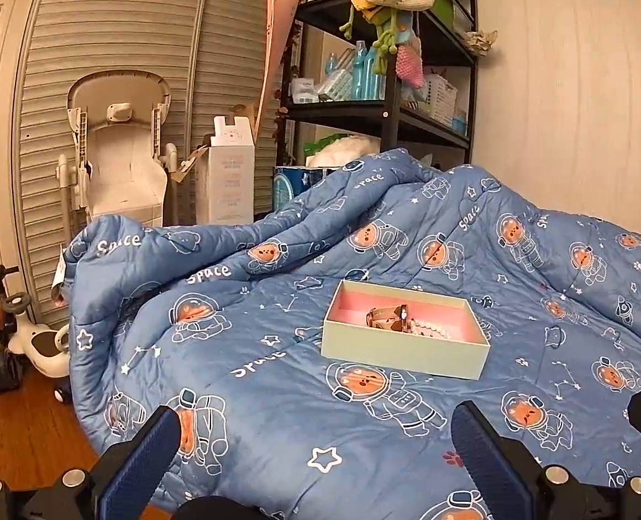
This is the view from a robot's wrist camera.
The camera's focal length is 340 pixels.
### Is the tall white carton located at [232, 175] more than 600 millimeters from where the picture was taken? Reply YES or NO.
YES

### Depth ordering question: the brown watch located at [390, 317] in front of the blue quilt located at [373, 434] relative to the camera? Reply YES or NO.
NO

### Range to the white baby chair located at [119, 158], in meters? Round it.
1.30

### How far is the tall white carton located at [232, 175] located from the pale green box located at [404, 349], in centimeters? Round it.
63

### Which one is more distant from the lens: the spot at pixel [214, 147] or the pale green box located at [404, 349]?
spot at pixel [214, 147]

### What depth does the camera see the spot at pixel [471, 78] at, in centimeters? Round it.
142

